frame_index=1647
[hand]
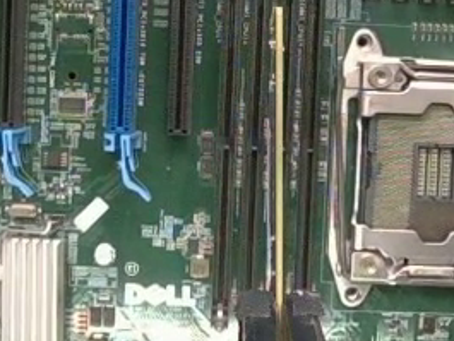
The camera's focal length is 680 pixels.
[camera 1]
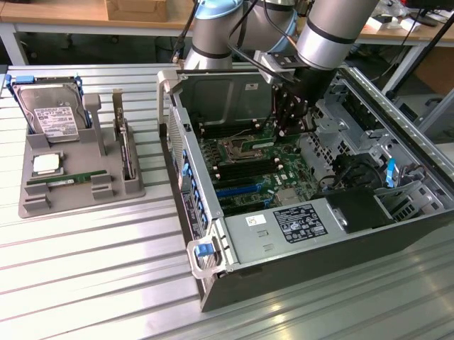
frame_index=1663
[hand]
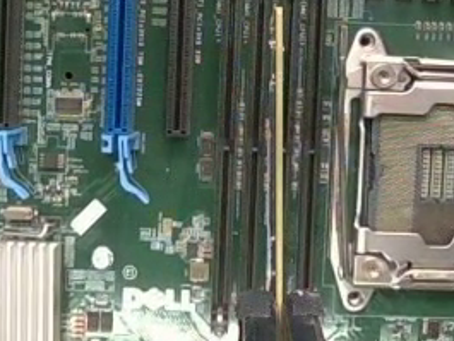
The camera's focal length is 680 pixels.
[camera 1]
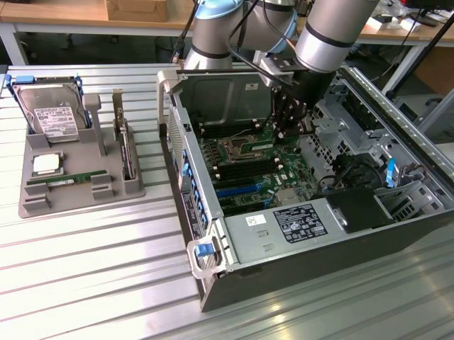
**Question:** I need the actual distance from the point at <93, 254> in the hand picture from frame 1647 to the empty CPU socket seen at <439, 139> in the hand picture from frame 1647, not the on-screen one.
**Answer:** 13.5 centimeters

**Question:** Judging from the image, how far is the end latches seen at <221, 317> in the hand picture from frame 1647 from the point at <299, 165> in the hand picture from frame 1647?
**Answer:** 6.3 centimeters

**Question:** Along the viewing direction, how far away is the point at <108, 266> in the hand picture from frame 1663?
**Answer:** 25.1 centimeters

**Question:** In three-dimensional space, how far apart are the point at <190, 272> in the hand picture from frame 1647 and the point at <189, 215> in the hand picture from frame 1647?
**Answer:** 2.2 centimeters

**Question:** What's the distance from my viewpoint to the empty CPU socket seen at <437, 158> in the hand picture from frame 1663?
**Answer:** 24.4 centimeters

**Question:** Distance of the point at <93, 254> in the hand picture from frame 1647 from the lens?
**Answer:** 25.6 centimeters

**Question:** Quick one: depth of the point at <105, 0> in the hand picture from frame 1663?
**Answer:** 23.9 centimeters

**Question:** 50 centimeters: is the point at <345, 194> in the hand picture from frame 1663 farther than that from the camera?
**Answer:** no

